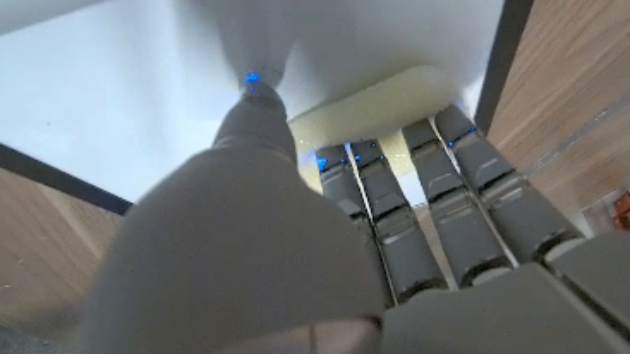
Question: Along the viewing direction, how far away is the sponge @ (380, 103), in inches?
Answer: 5.5 in

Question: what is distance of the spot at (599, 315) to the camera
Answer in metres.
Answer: 0.053 m

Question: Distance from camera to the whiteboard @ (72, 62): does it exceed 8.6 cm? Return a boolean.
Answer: true

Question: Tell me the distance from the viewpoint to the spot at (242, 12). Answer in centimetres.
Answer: 11.5 cm

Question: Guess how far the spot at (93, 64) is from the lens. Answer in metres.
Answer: 0.124 m

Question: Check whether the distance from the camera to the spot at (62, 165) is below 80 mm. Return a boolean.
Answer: false

